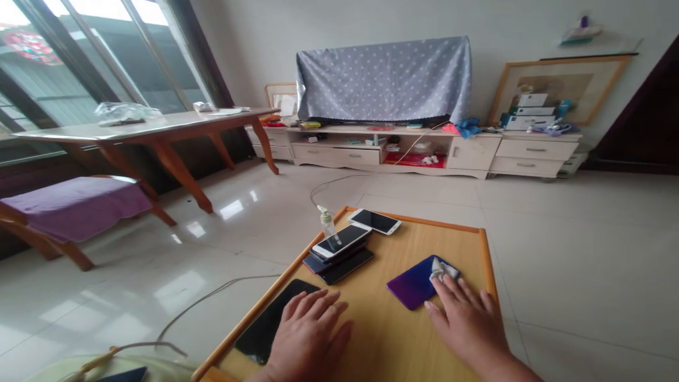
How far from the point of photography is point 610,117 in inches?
55.60

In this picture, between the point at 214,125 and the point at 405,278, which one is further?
the point at 214,125

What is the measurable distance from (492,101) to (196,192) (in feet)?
8.015

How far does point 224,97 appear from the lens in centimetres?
233.9

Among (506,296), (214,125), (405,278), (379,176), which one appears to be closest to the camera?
(405,278)

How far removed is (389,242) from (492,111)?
187.3 centimetres

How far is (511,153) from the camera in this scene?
1.522 meters

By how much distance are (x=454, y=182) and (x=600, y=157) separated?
4.531ft

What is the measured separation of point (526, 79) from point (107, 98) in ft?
10.560

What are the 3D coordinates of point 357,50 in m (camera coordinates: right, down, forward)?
(0.139, -1.426, 1.533)

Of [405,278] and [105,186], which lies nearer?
[405,278]

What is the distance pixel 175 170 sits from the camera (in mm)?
1461

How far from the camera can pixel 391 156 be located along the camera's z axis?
80.42 inches

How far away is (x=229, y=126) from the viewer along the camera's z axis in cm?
145.7

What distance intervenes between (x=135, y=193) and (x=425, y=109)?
207.2 cm

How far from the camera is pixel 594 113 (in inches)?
54.63

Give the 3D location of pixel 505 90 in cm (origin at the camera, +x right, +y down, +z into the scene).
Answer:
(131.8, -106.1, 149.8)

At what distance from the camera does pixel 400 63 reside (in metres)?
1.493

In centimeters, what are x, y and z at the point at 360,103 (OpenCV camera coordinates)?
(19.0, -101.4, 178.6)

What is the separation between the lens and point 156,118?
174.8cm

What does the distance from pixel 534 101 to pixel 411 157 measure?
1.026 m

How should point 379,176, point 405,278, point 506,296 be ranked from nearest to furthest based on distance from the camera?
point 405,278 < point 506,296 < point 379,176
